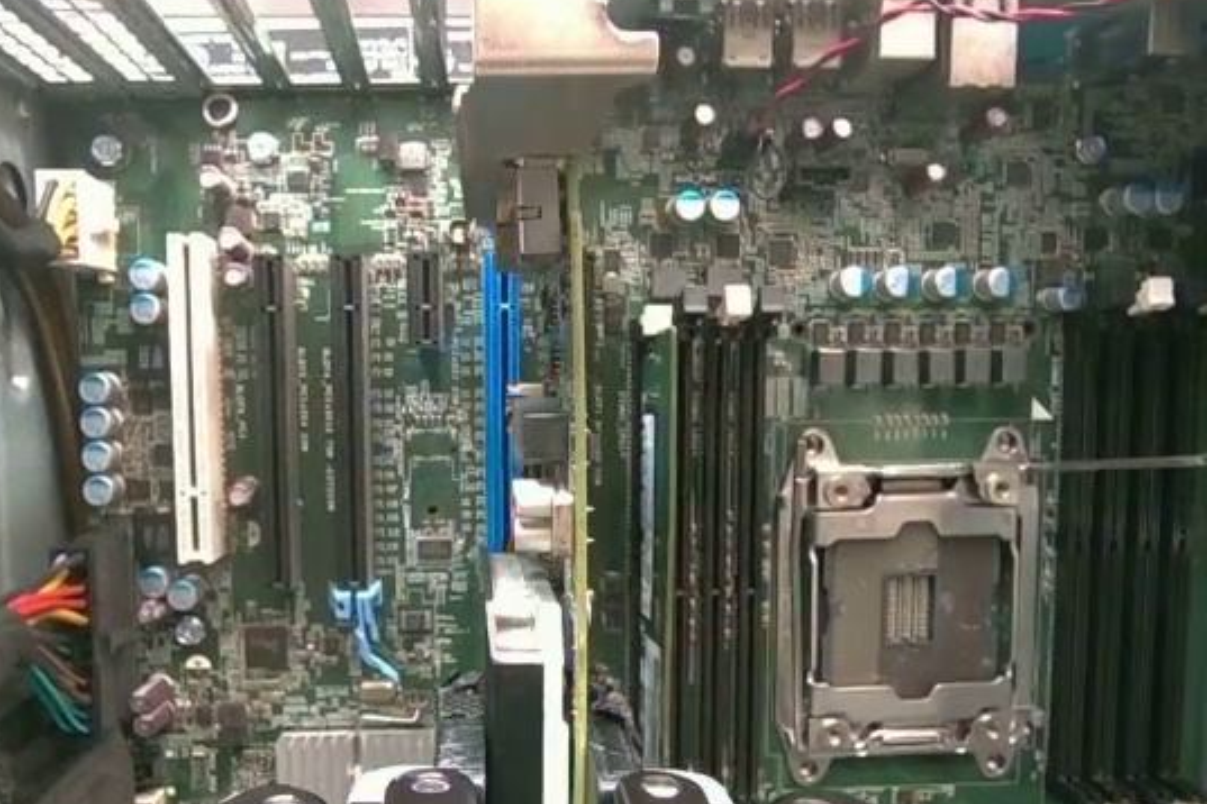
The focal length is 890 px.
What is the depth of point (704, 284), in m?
0.241
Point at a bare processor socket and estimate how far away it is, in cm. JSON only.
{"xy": [902, 605], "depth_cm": 25.2}
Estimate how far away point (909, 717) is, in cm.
25.1
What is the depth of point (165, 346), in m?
0.239
